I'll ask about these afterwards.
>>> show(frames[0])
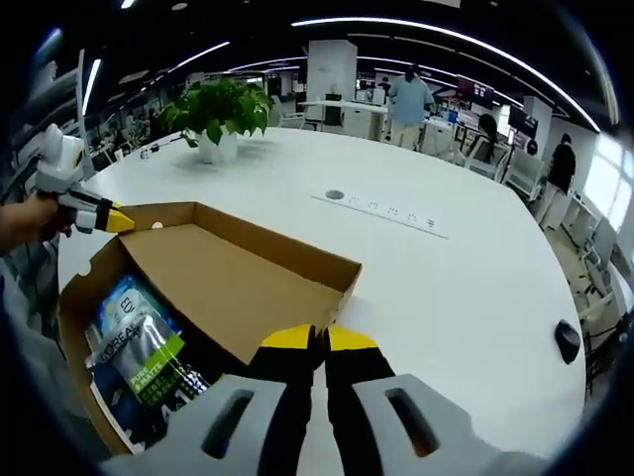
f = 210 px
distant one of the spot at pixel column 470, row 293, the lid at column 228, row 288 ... the spot at pixel column 470, row 293
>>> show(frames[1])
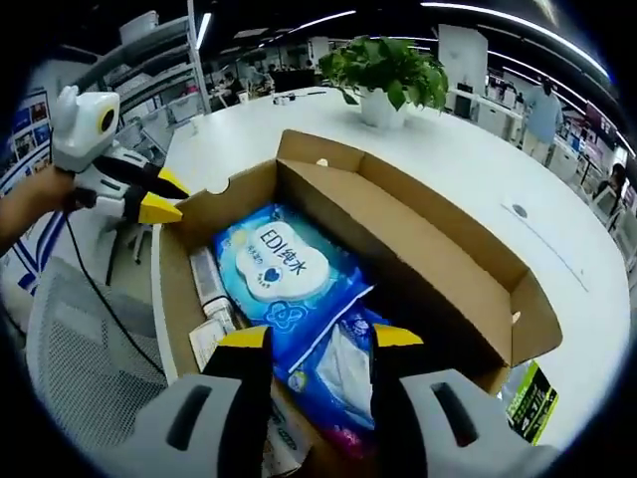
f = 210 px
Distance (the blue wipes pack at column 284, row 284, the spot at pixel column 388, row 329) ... 10.5 cm
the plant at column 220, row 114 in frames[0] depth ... 48.6 cm
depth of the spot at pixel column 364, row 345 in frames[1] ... 13.2 cm
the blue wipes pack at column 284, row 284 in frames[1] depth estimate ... 17.3 cm
